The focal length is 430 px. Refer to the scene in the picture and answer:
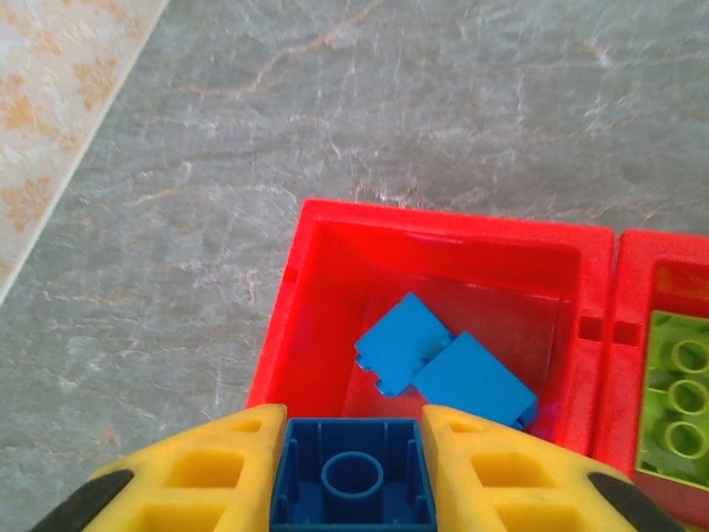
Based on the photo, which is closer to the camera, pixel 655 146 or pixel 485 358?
pixel 485 358

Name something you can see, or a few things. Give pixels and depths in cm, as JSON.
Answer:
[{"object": "green brick", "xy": [681, 394], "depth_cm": 16.9}, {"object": "blue brick", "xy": [351, 479], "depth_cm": 10.0}]

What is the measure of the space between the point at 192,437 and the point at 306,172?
0.233m

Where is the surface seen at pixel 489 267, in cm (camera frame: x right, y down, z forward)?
(5.6, 0.2, 18.5)

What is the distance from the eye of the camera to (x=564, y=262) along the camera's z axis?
0.157 meters

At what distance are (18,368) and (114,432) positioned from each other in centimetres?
11.7

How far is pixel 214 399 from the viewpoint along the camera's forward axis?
0.872 ft

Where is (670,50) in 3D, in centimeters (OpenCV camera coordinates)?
(16.7, -11.3, 23.0)

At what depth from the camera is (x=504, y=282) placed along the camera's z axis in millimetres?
207

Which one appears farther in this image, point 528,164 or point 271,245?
point 271,245

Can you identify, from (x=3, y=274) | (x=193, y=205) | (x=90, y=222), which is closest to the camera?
(x=193, y=205)

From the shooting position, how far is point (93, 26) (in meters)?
0.425

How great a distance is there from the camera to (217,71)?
1.141ft

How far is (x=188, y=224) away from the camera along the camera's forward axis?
12.31 inches

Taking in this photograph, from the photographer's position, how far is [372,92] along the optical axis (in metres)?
0.289

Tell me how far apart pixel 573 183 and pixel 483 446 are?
195 millimetres

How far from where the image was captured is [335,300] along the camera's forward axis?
20.7cm

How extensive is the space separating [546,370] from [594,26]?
199mm
